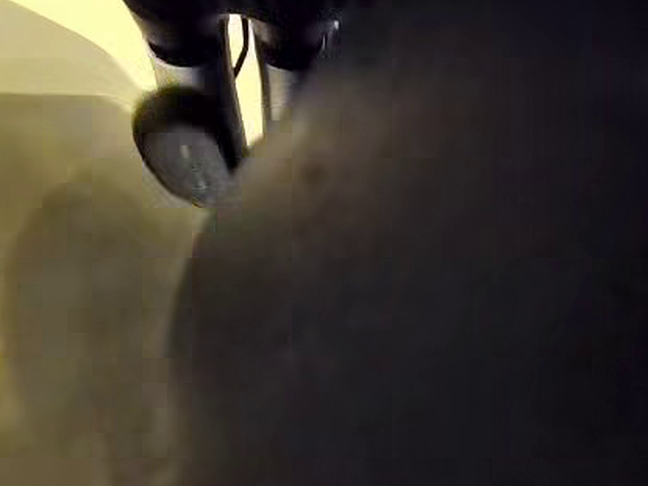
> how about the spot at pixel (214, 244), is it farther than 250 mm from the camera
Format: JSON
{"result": false}
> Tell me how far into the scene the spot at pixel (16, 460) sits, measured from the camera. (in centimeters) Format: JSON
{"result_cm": 9.5}
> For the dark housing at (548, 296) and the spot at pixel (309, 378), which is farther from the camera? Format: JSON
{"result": "spot at pixel (309, 378)"}
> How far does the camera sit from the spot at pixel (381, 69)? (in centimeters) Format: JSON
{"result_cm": 7.9}
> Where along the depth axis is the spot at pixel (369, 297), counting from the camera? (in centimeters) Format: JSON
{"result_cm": 7.2}
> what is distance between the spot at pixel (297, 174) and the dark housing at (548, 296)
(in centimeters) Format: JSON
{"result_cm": 5.7}
